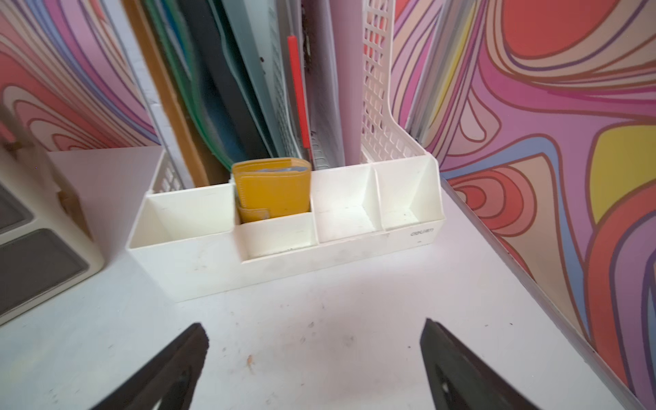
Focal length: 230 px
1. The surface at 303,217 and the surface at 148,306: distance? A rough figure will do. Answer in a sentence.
Taking depth into account, the surface at 303,217 and the surface at 148,306 are 186 mm apart.
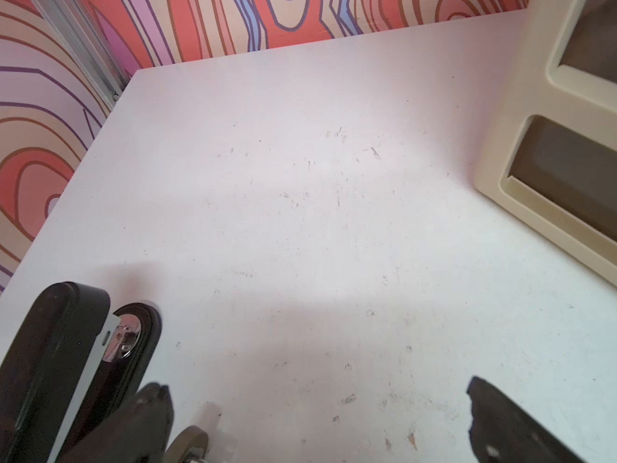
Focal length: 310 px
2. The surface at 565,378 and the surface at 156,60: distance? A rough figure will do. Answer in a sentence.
Taking depth into account, the surface at 565,378 and the surface at 156,60 are 536 mm apart.
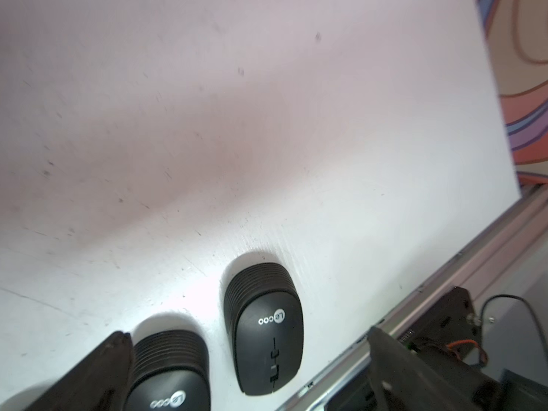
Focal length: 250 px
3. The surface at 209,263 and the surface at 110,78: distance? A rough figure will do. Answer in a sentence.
Taking depth into account, the surface at 209,263 and the surface at 110,78 are 139 mm apart.
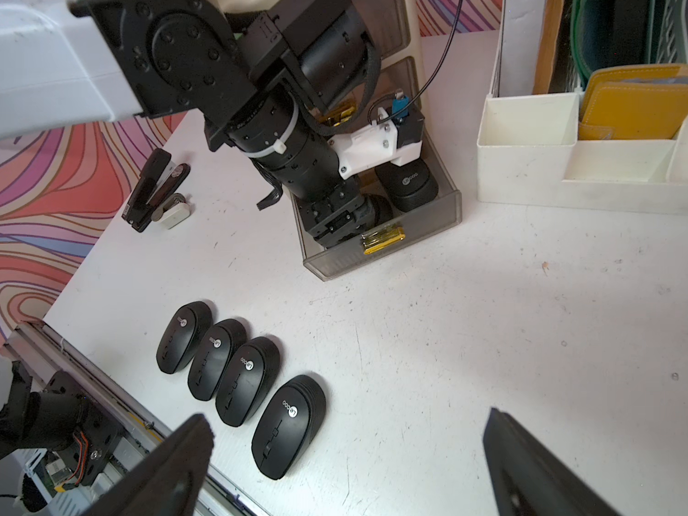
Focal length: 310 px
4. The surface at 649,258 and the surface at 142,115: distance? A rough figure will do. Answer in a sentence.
Taking depth into account, the surface at 649,258 and the surface at 142,115 are 447 mm apart.
